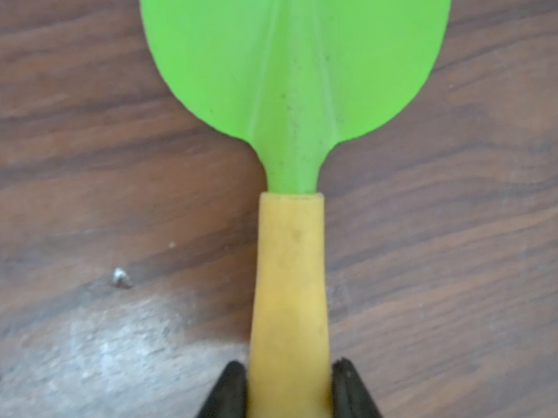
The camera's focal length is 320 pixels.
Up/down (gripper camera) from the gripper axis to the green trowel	Up.
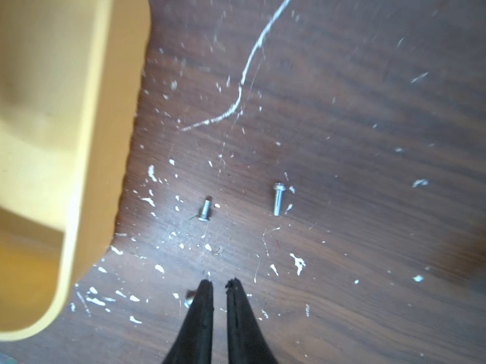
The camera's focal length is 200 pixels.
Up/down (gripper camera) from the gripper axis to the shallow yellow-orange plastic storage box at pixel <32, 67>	Up.
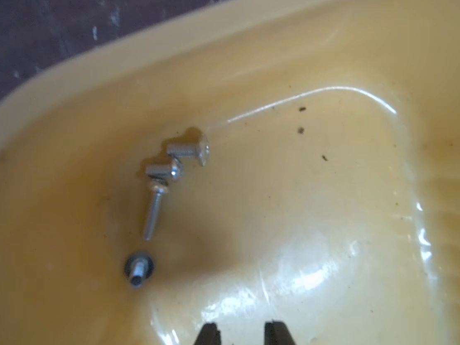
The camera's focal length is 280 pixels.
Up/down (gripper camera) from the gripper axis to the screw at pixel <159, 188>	Up.
